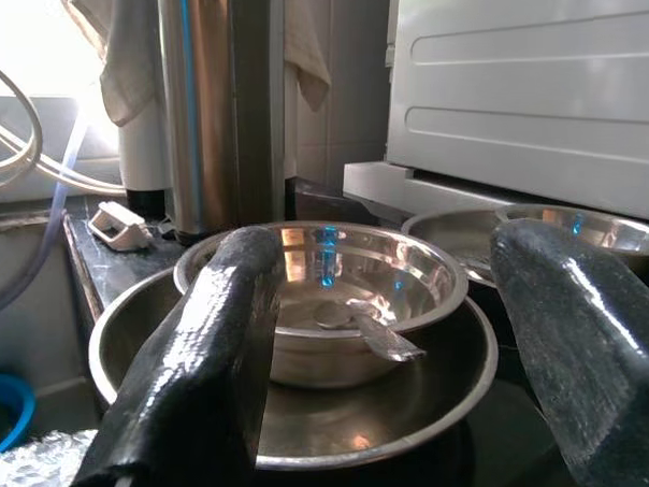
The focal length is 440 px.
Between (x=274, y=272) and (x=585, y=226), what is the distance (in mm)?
371

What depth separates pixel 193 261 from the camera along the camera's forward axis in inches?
8.37

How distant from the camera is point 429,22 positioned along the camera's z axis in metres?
0.50

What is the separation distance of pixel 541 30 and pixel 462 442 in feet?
1.32

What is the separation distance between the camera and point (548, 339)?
0.07 m

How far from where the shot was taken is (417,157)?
1.782 ft

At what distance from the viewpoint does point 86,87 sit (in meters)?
0.50

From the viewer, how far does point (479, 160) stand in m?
0.48

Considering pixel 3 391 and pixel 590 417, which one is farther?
pixel 3 391

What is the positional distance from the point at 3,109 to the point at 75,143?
0.256 feet

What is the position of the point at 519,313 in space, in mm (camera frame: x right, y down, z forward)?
(39, 14, 85)

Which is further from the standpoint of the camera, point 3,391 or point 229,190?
point 3,391

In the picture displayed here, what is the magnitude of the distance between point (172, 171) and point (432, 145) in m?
0.31

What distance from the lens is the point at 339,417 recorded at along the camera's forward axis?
18.6 centimetres

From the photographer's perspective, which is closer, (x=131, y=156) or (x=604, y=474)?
(x=604, y=474)

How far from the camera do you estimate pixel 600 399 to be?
6.2 centimetres

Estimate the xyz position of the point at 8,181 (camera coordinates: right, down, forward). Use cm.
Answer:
(-25.9, -5.1, 33.8)
